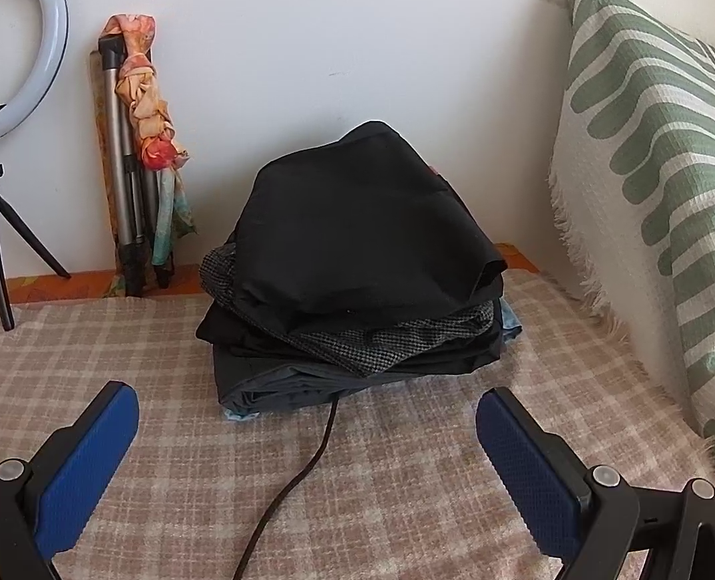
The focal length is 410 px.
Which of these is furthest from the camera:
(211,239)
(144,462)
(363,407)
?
(211,239)

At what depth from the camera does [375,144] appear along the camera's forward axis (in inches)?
15.29

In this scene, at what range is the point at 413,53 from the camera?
0.435m

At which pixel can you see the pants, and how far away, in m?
(360,231), 0.304 m

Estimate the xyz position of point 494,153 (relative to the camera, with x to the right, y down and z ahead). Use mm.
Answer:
(197, -186, 531)

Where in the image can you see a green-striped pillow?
(700, 217)

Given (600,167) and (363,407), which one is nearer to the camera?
(363,407)

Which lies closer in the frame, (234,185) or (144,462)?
(144,462)

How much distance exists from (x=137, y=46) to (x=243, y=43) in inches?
4.83

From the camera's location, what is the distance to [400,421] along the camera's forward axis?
317mm

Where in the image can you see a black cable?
[267,514]

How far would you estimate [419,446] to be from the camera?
0.297 meters

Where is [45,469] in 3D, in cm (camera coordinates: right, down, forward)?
(-5.9, 3.7, 5.7)

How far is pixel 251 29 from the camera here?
381mm

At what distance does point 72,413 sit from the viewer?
0.929ft

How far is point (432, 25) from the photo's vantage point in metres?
0.420

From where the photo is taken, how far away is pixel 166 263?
44.8cm

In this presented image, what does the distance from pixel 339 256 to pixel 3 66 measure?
1.578ft

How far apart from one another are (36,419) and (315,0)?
51.9 cm

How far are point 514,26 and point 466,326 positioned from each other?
0.420 m
